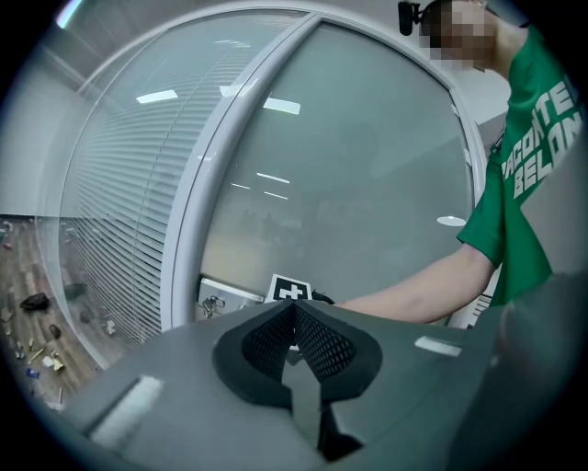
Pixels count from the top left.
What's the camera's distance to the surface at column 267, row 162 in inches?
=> 11.0 inches.
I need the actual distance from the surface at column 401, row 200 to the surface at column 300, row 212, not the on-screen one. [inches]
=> 10.6 inches.
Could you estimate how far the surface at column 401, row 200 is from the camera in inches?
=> 11.9 inches.
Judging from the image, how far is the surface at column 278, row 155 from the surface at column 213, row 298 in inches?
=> 13.8 inches.
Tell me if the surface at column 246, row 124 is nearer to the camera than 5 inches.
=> No.
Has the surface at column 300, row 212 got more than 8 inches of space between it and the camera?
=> Yes.
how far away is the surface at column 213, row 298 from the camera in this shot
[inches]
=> 10.5 inches.
